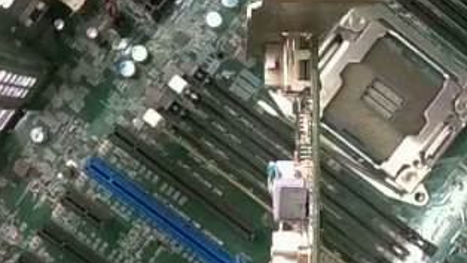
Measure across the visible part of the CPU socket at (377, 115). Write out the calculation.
Real span ~ 7.2 cm
Edge pixels: (348, 154), (433, 45)
Span in the image = sqrt((433 - 348)**2 + (154 - 45)**2) = 138 px
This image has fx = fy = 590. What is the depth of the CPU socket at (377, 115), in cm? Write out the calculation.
Distance from the camera = focal length * real span / span in the image = 590 * 7.2 / 138 = 30.8 cm
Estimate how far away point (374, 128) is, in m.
0.30
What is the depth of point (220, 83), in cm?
29.2
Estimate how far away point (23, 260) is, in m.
0.29
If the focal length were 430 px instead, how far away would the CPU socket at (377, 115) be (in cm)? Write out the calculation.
Distance from the camera = focal length * real span / span in the image = 430 * 7.2 / 138 = 22.4 cm
